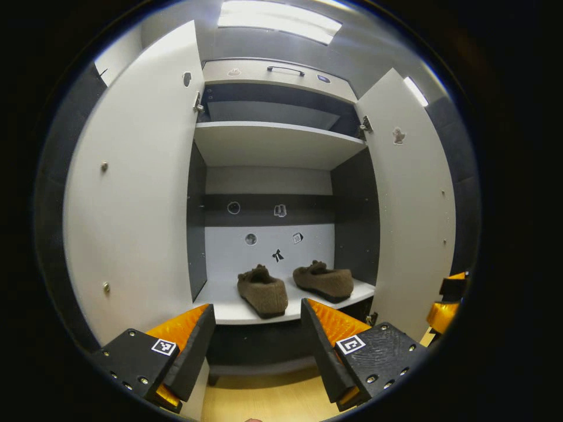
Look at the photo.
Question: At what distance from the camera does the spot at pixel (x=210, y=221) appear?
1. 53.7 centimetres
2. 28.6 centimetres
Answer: 1.

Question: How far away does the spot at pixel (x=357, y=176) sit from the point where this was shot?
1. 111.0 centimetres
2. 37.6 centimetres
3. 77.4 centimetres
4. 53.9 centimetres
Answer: 4.

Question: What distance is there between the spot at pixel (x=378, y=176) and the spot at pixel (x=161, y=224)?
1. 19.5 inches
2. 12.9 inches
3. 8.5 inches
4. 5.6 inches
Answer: 1.

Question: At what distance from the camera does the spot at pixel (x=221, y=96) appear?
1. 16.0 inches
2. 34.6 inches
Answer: 1.

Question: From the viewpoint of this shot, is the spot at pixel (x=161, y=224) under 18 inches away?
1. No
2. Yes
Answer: 2.

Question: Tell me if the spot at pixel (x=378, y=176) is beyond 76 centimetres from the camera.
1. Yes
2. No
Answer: 2.

